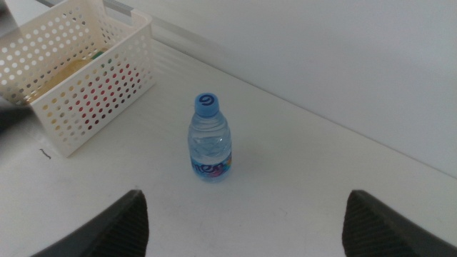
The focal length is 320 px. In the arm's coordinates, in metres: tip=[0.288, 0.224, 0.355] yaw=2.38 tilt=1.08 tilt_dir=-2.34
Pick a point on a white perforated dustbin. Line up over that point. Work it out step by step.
White perforated dustbin: pixel (79, 73)
Spot straight below the gripper: below the image
Gap right in the image ≈ -0.226 m
Gap up in the image ≈ 0.322 m
Image right, in the arm's axes = (cos(yaw), sin(yaw)) = (cos(2.38), sin(2.38)) = (-0.724, 0.690)
Image up, in the arm's axes = (-sin(yaw), cos(yaw)) = (-0.690, -0.724)
Move = gap right × image right + gap up × image up = -0.226 × (-0.724, 0.690) + 0.322 × (-0.690, -0.724) = (-0.059, -0.389) m
New position = tip + move = (0.288, 0.224) + (-0.059, -0.389) = (0.229, -0.165) m
Length of the move = √((-0.059)² + (-0.389)²) = 0.393 m
Already lined up (within 0.02 m)? 0.393 ≥ 0.02, so no
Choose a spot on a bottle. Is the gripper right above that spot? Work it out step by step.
Bottle: pixel (211, 139)
Spot straight below the gripper: below the image
Gap right in the image ≈ -0.028 m
Gap up in the image ≈ 0.230 m
Image right, in the arm's axes = (cos(yaw), sin(yaw)) = (cos(2.38), sin(2.38)) = (-0.724, 0.690)
Image up, in the arm's axes = (-sin(yaw), cos(yaw)) = (-0.690, -0.724)
Move = gap right × image right + gap up × image up = -0.028 × (-0.724, 0.690) + 0.230 × (-0.690, -0.724) = (-0.138, -0.186) m
New position = tip + move = (0.288, 0.224) + (-0.138, -0.186) = (0.150, 0.038) m
Length of the move = √((-0.138)² + (-0.186)²) = 0.232 m
Lined up (within 0.02 m)? 0.232 ≥ 0.02, so no
